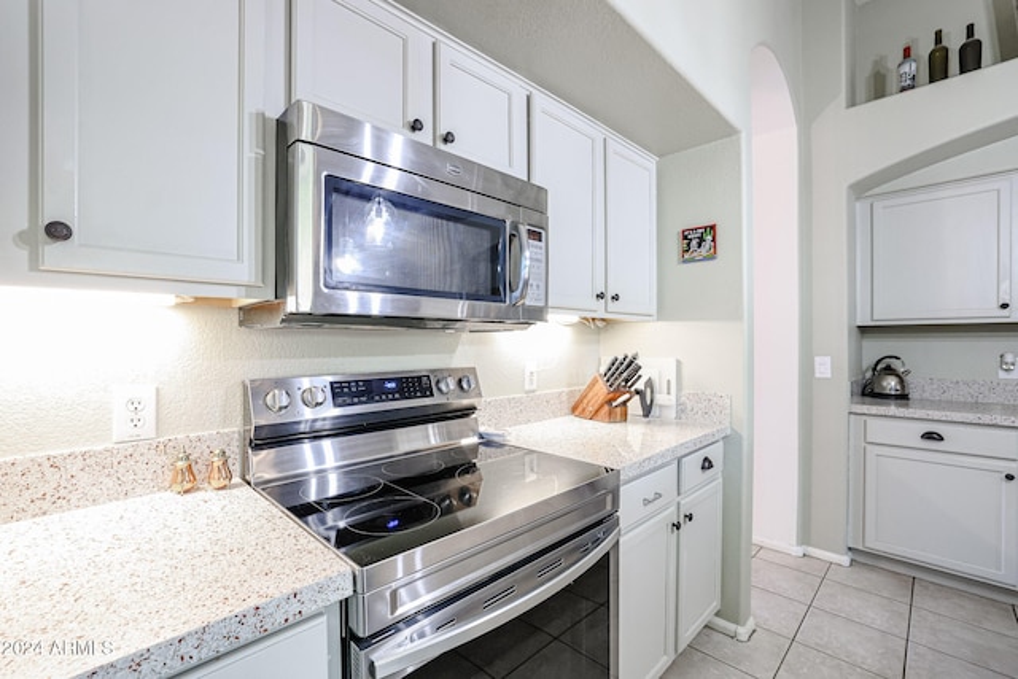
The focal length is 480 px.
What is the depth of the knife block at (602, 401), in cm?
206.8
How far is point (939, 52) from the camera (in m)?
2.59
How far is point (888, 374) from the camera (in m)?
2.83
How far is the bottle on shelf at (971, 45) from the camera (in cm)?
247.7
